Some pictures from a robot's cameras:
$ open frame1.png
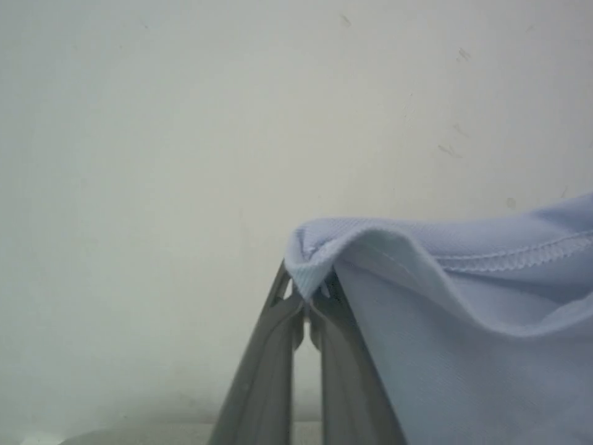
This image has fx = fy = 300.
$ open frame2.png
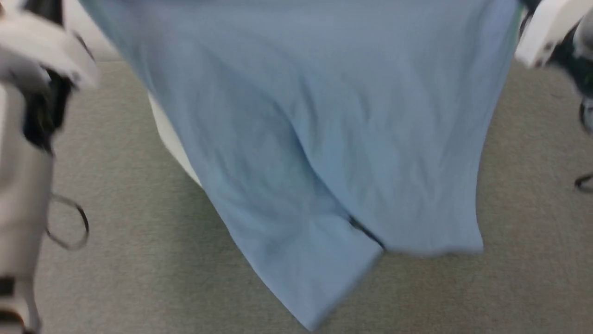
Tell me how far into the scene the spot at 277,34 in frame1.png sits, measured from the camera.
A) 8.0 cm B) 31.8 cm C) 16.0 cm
B)
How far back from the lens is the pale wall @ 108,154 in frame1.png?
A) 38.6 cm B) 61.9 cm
A)
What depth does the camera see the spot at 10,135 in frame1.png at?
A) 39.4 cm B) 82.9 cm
A)
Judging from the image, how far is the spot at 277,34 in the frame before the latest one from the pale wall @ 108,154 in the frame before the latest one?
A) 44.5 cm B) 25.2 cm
B)
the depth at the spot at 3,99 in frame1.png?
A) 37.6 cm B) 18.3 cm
A)
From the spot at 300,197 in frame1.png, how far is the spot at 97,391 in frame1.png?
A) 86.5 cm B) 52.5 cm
B)
